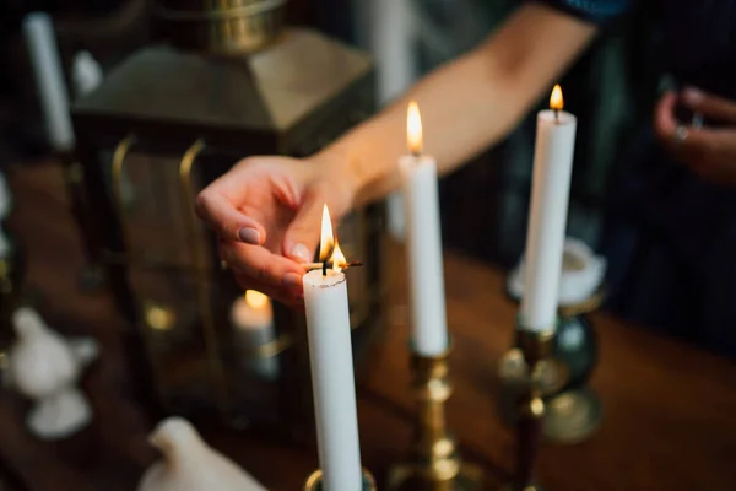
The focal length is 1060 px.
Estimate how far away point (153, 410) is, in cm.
87.4
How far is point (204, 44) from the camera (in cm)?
74.9
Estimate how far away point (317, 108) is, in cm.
74.6
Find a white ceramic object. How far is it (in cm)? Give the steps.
Location: (49, 376)
Edge pixels: (30, 308), (66, 436)
Size in the image = √((66 - 30)² + (436 - 308)²) = 133 px
True size ≈ 10.5 cm
Distance = focal length · true size / size in the image = 1060 · 10.5 / 133 = 83.7 cm
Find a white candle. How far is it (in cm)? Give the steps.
Location: (423, 242)
Edge pixels: (414, 102), (431, 355)
Size in the image = √((431 - 414)² + (355 - 102)²) = 254 px
True size ≈ 15.6 cm
Distance = focal length · true size / size in the image = 1060 · 15.6 / 254 = 65.1 cm
